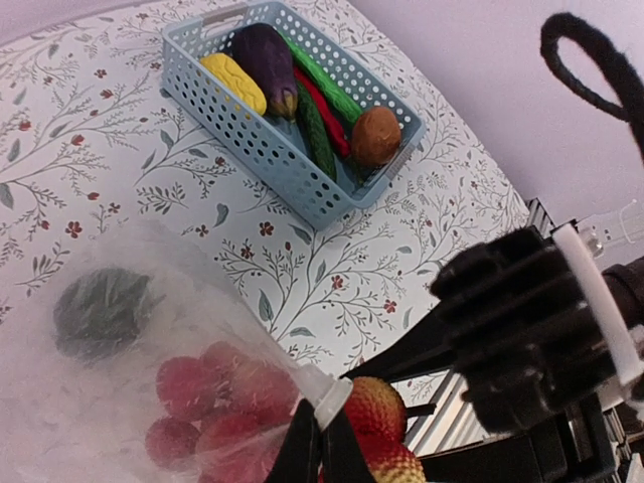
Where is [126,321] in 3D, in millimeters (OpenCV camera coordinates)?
(-163, 71, 254)

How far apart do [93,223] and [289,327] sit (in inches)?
8.53

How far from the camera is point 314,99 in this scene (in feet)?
1.429

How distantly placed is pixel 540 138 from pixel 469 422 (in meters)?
0.600

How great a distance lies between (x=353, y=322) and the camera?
14.26 inches

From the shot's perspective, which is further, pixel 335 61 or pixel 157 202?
pixel 335 61

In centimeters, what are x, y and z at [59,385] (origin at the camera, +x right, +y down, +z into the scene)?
(-21.4, 12.3, 20.9)

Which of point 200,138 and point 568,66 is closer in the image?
point 200,138

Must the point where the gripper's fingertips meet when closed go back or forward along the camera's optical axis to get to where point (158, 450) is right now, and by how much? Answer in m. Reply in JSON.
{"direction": "forward", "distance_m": 0.123}

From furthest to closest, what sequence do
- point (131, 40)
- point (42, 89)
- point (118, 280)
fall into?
1. point (131, 40)
2. point (42, 89)
3. point (118, 280)

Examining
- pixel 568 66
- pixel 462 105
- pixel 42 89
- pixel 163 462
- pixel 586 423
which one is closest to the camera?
pixel 586 423

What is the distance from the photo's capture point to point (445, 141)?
59.6cm

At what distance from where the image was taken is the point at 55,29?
32.5cm

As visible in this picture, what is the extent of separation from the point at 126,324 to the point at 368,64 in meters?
0.581

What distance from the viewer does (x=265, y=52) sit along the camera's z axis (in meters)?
0.379

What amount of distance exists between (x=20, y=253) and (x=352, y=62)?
17.79 inches

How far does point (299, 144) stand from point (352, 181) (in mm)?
83

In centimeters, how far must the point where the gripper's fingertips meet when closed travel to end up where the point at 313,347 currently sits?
24.4

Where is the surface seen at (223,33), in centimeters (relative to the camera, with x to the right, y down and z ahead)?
(-12.2, -26.2, 37.7)

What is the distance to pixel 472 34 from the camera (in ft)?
1.991

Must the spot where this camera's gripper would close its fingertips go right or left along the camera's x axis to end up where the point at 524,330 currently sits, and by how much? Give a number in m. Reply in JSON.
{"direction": "right", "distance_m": 0.030}

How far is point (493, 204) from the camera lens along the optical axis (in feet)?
1.940

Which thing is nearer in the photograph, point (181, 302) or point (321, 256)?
point (181, 302)

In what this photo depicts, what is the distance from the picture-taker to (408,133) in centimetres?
44.8

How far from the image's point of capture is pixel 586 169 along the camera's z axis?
58.6cm

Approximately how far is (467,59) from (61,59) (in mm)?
760

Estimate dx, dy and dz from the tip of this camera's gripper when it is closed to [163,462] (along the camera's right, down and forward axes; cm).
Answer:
(-12.4, 12.8, 12.1)
